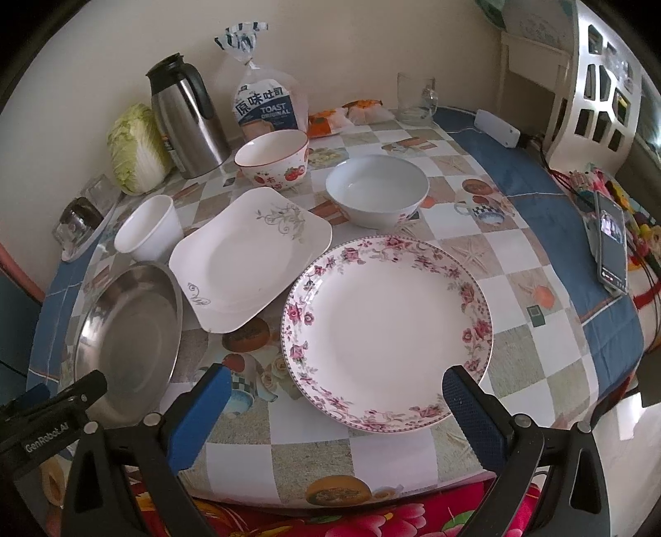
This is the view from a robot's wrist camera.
[INFO] farther from viewpoint pixel <357, 99> vs pixel <448, 431>: pixel <357, 99>
[INFO] depth of pixel <374, 89> (millimeters): 461
[INFO] pixel <405, 440> to pixel <357, 99> straight line (millimeters): 659
[INFO] 3D dist pixel <496, 443> to pixel <490, 139> (millimeters): 584
[INFO] pixel <353, 302> depth (millimeters): 239
